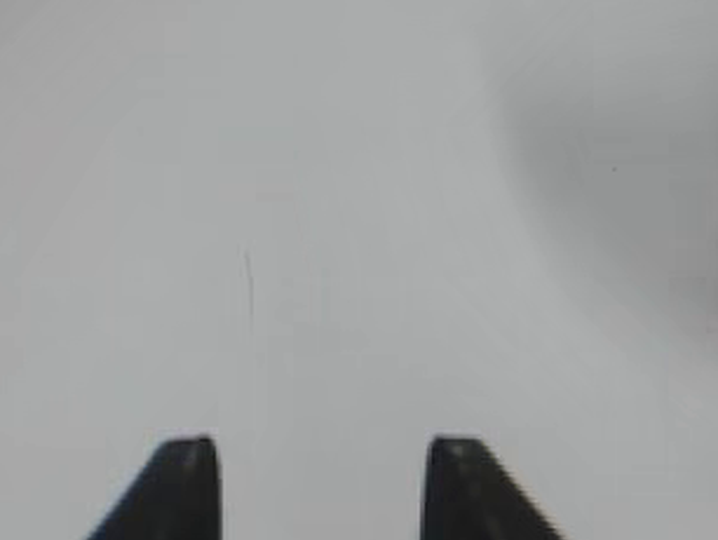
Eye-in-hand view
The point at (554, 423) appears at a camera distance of 447 millimetres.
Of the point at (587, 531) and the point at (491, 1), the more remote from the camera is the point at (491, 1).
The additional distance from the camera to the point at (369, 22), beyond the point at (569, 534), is 201 millimetres.
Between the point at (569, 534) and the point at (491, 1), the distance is 325 millimetres.
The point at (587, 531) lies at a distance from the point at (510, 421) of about 51 millimetres.
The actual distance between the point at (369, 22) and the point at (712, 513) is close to 315 millimetres.
